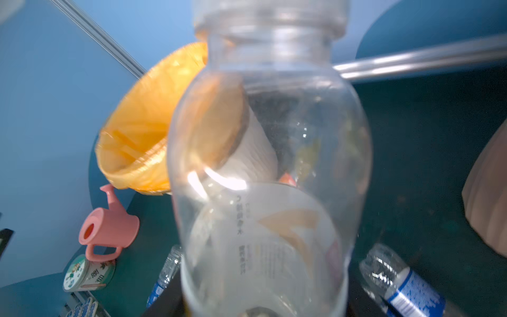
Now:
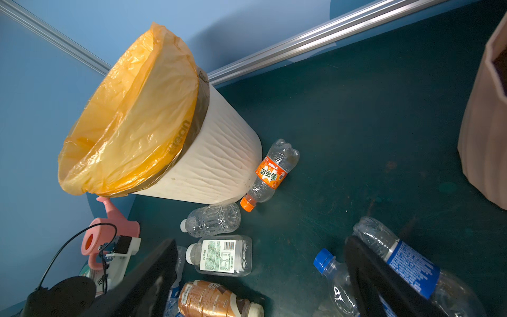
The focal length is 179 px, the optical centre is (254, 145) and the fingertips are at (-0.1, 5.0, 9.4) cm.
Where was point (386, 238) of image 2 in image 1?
[397, 266]
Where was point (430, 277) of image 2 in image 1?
[437, 305]
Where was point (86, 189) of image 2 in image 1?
[130, 184]
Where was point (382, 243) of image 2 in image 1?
[393, 270]
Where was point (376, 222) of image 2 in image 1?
[389, 250]
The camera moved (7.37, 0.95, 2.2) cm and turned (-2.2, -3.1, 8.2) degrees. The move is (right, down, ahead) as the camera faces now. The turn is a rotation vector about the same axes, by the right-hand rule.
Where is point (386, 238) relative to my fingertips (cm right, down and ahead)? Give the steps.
Match in image 1: (397, 266)
Lens distortion: small
With the camera's turn undone = (397, 266) rotated by (2.2, 3.1, -8.2) degrees = (426, 239)
Disparity in x = 426 - 386 = 40 px
Pixels from centre = 426 - 254 = 172 px
Depth = (focal length * move right - pixels from centre * move ahead) / disparity = (179 * 7.37 - 172 * 2.2) / 40 = (1319.23 - 378.4) / 40 = 940.83 / 40 = 23.5 cm
Right of the camera ~ 17.3 cm
Down from the camera ~ 11.7 cm
From the fingertips = (right, down, depth) - fingertips = (17.3, 11.7, 23.5) - (-0.1, 5.0, 9.4) = (17.4, 6.7, 14.1) cm
Between the fingers? no
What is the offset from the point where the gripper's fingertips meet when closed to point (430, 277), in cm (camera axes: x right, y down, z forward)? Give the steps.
Match in image 1: (437, 305)
Lens distortion: small
With the camera's turn undone = (437, 305) rotated by (2.2, 3.1, -8.2) degrees = (473, 274)
Disparity in x = 473 - 430 = 43 px
Pixels from centre = 473 - 254 = 219 px
Depth = (focal length * move right - pixels from centre * move ahead) / disparity = (179 * 7.37 - 219 * 2.2) / 43 = (1319.23 - 481.8) / 43 = 837.43 / 43 = 19.5 cm
Right of the camera ~ 19.1 cm
Down from the camera ~ 13.6 cm
From the fingertips = (right, down, depth) - fingertips = (19.1, 13.6, 19.5) - (-0.1, 5.0, 9.4) = (19.2, 8.6, 10.1) cm
Between the fingers? no
